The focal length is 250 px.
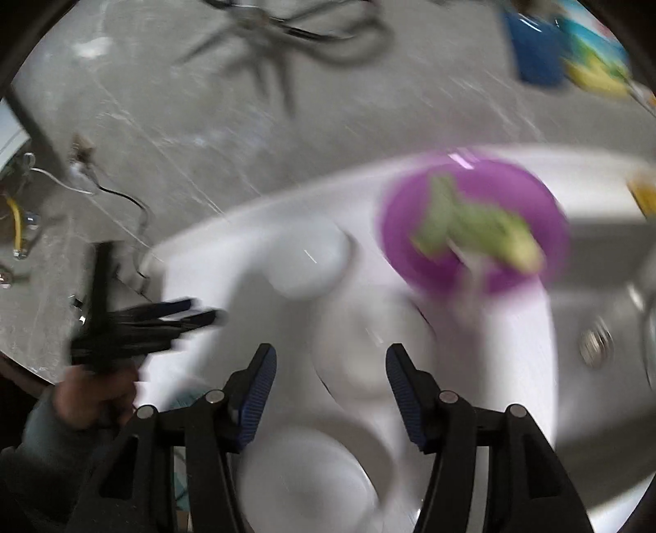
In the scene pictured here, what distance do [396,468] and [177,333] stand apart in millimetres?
271

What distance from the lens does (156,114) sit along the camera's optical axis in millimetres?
320

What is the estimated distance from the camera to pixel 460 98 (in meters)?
0.253

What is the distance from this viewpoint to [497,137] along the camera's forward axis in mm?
287

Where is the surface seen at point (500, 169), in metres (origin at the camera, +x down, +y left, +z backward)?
(-0.165, -0.246, -0.263)

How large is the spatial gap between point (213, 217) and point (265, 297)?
314 millimetres

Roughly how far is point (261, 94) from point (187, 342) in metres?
0.526

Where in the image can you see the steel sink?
(595,340)

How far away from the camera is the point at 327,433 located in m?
0.280

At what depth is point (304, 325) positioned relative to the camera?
1.247ft

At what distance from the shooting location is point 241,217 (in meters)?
0.573

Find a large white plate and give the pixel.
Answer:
(312, 476)

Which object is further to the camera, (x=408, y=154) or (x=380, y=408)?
(x=408, y=154)

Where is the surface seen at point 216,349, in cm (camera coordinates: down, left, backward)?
(12.6, 21.9, -44.4)

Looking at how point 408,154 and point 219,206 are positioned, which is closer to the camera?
point 408,154

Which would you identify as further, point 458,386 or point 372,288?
point 372,288

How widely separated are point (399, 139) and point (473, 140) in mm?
129

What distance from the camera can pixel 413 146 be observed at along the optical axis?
1.156 ft

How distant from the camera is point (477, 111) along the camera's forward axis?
0.857ft
